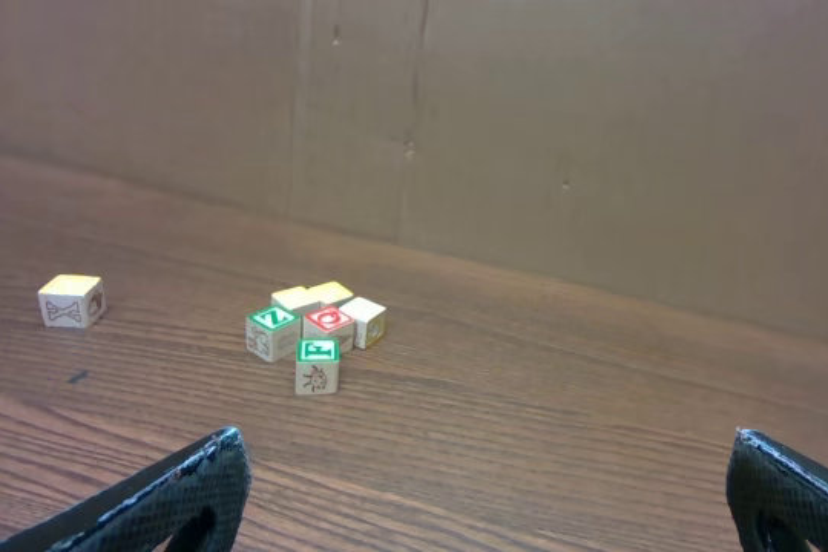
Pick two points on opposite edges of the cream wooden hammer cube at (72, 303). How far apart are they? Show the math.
Physical size ≈ 4.1 cm
Edge pixels: (72, 275), (72, 327)
Size in the image = 327 - 275 = 52 px
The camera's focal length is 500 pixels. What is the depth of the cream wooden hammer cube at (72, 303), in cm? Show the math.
Depth = focal length × physical size / size in the image = 500 × 4.1 / 52 = 39.4 cm
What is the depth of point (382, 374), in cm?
40.6
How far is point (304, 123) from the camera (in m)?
0.608
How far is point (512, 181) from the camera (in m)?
0.599
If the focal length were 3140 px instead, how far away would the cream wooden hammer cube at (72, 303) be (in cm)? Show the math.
Depth = focal length × physical size / size in the image = 3140 × 4.1 / 52 = 247.6 cm
